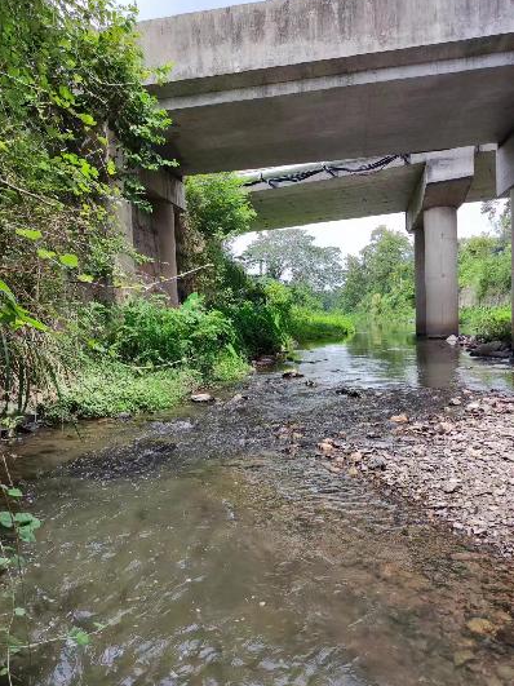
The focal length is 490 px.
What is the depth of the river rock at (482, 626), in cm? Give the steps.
Edge pixels: (466, 624), (495, 629)
Actual size ≈ 13.2 cm
Apparent size = √((495 - 466)² + (629 - 624)²) = 29 px
Distance = focal length · actual size / apparent size = 490 · 13.2 / 29 = 223.0 cm
